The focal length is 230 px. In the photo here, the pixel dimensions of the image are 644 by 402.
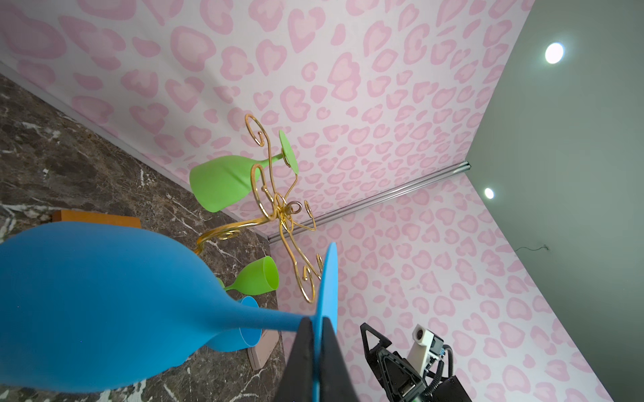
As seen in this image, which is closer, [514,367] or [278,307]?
[514,367]

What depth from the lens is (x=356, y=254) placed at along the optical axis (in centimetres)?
98.9

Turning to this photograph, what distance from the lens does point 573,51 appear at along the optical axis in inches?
49.14

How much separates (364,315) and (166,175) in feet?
2.69

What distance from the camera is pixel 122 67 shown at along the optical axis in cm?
39.1

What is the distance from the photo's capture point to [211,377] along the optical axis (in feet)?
1.65

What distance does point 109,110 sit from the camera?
0.44 meters

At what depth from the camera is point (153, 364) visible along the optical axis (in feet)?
0.35

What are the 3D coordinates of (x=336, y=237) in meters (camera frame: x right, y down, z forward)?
(0.103, 0.161, 1.042)

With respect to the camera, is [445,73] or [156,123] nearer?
[156,123]

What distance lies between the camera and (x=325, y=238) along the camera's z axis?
1057mm

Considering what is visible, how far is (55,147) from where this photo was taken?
14.22 inches

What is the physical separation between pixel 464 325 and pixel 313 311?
1.836 feet

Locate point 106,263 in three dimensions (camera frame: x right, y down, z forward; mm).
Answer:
(-94, 27, 101)

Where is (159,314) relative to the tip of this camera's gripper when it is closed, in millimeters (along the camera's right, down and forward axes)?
(-70, -2, 7)

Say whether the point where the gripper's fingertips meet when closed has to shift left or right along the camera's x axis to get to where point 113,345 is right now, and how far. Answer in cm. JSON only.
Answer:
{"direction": "left", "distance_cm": 8.5}

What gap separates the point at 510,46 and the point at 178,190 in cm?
92.9

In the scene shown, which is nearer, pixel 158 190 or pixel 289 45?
pixel 289 45

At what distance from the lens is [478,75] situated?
2.070 feet

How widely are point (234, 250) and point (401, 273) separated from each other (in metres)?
0.65

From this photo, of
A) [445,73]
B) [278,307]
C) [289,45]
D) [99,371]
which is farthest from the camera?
[278,307]

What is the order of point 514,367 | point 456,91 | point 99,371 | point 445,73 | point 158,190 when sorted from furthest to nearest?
point 514,367, point 456,91, point 445,73, point 158,190, point 99,371

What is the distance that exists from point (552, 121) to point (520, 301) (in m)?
1.44

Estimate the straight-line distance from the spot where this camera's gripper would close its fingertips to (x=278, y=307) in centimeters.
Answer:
100.1

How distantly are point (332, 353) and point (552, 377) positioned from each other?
1.06 metres

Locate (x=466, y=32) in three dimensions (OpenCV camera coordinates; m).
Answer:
(0.351, -0.364, 0.520)

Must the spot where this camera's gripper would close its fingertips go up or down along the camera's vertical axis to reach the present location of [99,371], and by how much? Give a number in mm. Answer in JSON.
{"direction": "down", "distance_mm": 19}
